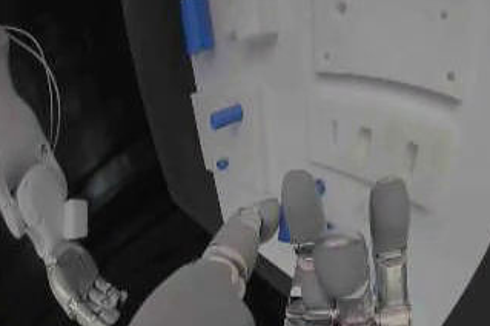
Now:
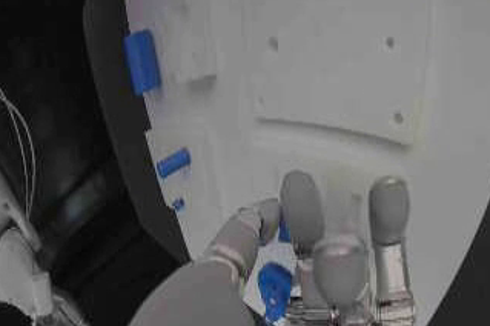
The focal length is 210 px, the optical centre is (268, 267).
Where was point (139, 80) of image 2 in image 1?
[193, 38]
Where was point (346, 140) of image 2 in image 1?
[403, 96]
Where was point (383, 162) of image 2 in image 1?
[435, 116]
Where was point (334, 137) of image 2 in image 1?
[392, 92]
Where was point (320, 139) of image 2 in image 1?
[379, 94]
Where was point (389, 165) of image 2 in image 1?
[441, 119]
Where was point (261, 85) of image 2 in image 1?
[326, 42]
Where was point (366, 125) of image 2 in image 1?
[422, 81]
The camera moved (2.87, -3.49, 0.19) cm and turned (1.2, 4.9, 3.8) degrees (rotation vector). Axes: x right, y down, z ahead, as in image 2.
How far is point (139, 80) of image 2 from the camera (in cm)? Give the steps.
Same point in image 1: (193, 38)
Lens distortion: too large to triangulate
Depth ≈ 16.7 cm
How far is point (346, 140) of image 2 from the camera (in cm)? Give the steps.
Same point in image 1: (403, 96)
Lens distortion: too large to triangulate
Depth ≈ 11.5 cm
